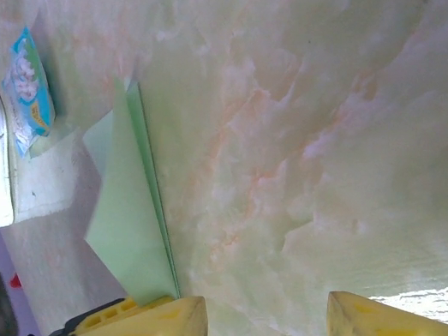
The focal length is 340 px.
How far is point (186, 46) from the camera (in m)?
0.171
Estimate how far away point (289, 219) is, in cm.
15.4
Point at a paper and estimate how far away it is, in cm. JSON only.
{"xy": [125, 237], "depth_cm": 21.1}
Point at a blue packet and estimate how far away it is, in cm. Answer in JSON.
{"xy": [24, 83], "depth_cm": 29.0}
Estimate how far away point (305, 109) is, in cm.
13.4
